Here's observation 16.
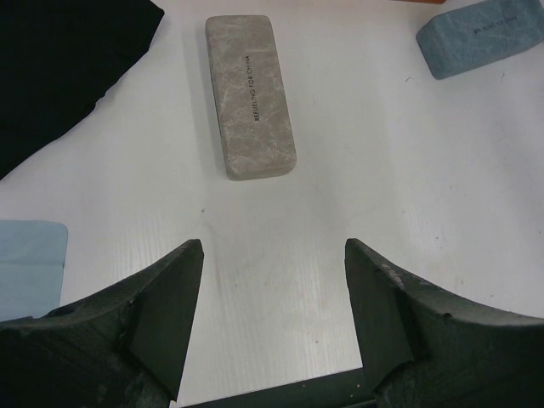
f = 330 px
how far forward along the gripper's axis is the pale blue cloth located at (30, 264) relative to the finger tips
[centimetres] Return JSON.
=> {"value_cm": 6.3}
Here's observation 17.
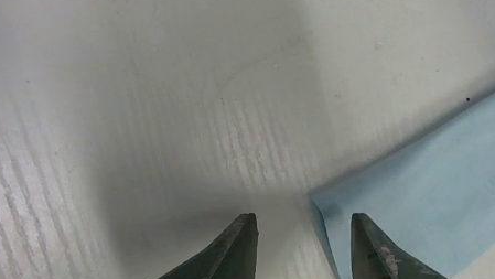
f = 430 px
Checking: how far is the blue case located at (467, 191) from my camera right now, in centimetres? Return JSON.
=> {"value_cm": 19.2}
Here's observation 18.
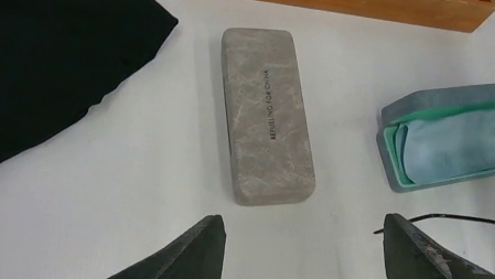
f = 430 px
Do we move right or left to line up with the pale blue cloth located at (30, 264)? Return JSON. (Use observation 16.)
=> {"value": "left"}
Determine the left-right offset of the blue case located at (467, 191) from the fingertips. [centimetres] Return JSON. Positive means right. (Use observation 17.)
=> {"right_cm": 7.4}
